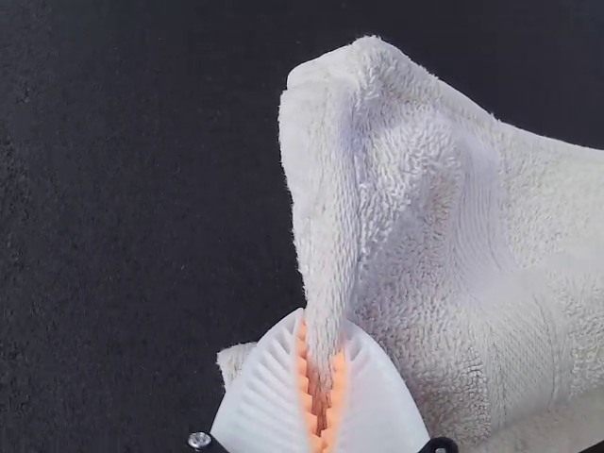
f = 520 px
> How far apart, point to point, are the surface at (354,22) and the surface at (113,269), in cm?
14.9
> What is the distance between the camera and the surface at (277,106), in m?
0.201
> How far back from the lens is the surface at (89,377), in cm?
16.1
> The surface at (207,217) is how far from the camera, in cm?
18.4
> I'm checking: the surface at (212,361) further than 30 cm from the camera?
no
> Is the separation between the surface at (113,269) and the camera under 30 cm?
yes
